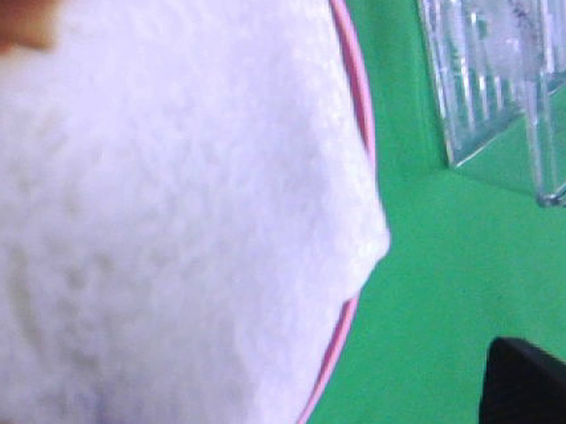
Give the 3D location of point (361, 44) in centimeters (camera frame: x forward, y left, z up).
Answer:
(24.1, -2.8, 6.1)

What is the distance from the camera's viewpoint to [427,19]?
260 millimetres

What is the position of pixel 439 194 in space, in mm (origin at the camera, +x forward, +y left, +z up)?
(295, -69, 8)

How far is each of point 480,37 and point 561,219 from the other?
167mm

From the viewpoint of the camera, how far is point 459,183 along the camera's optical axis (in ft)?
0.995

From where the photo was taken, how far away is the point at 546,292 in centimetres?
38.5

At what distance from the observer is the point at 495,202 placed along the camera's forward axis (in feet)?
1.072

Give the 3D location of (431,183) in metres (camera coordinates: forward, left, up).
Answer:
(0.289, -0.064, 0.012)

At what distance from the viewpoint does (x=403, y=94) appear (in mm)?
263

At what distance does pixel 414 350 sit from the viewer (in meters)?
0.308

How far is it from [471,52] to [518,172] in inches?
1.96

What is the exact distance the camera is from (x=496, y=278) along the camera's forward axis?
0.344 meters

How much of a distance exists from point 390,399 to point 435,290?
54 mm

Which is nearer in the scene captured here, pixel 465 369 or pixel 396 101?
pixel 396 101

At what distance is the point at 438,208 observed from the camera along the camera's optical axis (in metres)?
0.297

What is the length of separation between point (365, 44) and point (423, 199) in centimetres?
7.8

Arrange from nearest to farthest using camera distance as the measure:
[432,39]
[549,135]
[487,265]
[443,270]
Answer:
[549,135], [432,39], [443,270], [487,265]

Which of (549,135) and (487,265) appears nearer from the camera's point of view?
(549,135)

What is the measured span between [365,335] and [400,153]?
3.10 inches

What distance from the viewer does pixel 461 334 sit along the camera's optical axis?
0.333m

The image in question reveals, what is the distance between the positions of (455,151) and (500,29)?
6.7 cm

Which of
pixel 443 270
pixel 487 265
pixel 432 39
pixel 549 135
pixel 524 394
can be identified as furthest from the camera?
pixel 487 265
